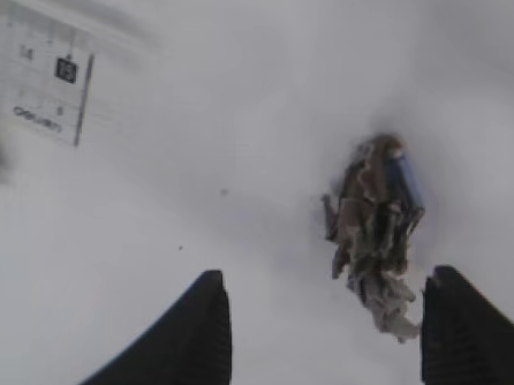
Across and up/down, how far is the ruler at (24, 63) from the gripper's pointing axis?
Move 6.8 centimetres left and 4.0 centimetres up.

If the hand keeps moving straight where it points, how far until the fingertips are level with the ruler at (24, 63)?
That'd be 3.1 centimetres.

